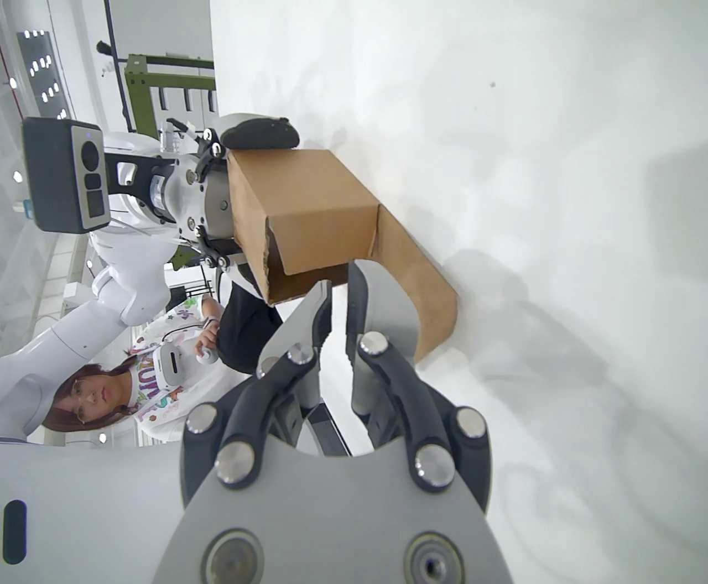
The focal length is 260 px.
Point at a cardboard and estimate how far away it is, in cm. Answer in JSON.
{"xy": [303, 215], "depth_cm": 15.4}
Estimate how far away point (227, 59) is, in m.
0.388
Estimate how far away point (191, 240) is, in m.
0.228
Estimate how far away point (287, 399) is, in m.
0.075
